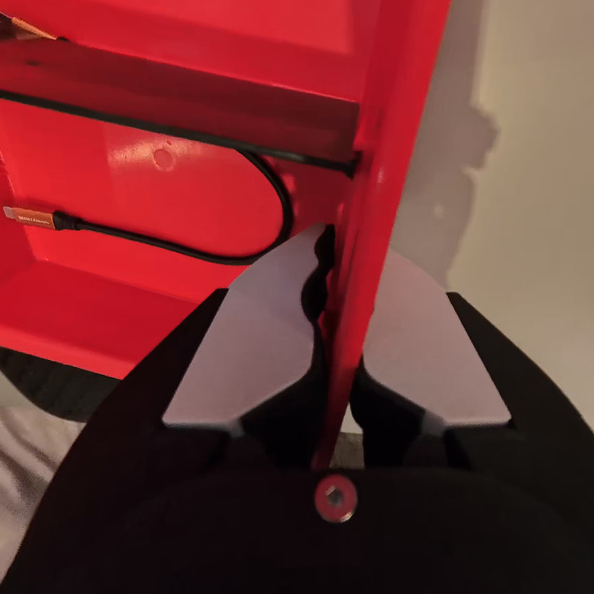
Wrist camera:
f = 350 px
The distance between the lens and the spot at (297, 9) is 11.7 cm.
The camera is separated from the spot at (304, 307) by 9.3 cm.
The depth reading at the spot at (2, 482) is 45.9 cm.
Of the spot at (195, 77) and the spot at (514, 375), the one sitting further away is the spot at (195, 77).
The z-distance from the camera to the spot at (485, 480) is 5.3 cm.
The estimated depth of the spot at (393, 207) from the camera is 5.8 cm.
